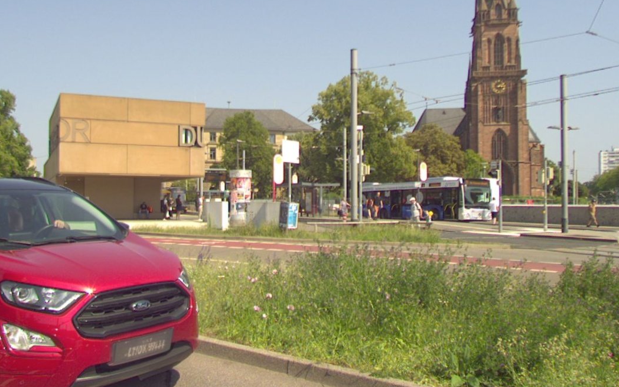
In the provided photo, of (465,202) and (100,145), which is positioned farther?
(465,202)

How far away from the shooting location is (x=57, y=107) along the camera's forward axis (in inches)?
1366

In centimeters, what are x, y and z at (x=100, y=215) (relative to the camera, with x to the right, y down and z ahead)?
(-183, 19, 499)

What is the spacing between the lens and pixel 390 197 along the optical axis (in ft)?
147

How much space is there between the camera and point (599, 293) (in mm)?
6405

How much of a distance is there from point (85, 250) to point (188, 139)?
3445 cm

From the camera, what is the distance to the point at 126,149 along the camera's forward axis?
35.5 metres

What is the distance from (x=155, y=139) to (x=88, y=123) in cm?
421

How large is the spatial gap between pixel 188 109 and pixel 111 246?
34.4m

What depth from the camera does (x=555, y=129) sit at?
28523 millimetres

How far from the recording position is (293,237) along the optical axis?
20.2m

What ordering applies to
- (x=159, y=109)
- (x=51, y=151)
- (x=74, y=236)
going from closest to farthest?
(x=74, y=236) < (x=159, y=109) < (x=51, y=151)

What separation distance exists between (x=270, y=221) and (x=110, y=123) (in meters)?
17.5

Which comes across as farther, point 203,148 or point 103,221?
point 203,148

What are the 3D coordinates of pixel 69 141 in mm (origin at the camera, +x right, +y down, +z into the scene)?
(-14383, -3003, 33896)

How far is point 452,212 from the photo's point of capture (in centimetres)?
3960

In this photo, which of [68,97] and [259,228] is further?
[68,97]

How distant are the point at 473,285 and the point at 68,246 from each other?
5.02 m

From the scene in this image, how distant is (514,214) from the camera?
47.9m

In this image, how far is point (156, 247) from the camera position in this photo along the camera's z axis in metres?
4.36

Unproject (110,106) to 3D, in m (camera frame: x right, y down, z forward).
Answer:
(-12.25, -5.18, 35.07)

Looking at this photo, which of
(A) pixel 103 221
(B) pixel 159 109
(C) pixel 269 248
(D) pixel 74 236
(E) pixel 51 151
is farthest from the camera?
(E) pixel 51 151

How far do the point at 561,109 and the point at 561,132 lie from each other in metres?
1.09
